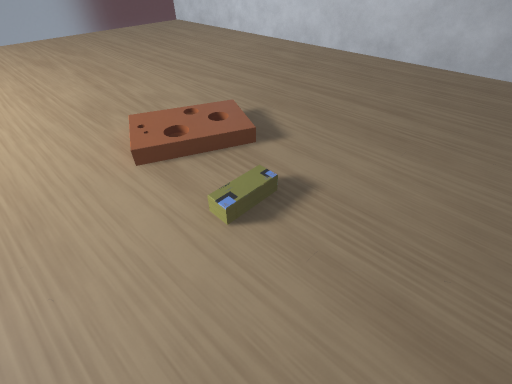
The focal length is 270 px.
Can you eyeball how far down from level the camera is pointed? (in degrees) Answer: 41 degrees
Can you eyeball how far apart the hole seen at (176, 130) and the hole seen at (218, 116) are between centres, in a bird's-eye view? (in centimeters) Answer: 7.1 centimeters
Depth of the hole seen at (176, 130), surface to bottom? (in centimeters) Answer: 1.2 centimeters
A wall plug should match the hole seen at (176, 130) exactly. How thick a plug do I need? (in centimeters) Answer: 3.5 centimeters
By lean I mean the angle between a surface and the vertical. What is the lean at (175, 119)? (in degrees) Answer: 90 degrees
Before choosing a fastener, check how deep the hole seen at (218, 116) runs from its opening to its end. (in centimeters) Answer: 1.3 centimeters
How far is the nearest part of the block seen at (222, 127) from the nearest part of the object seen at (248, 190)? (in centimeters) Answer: 8.6 centimeters
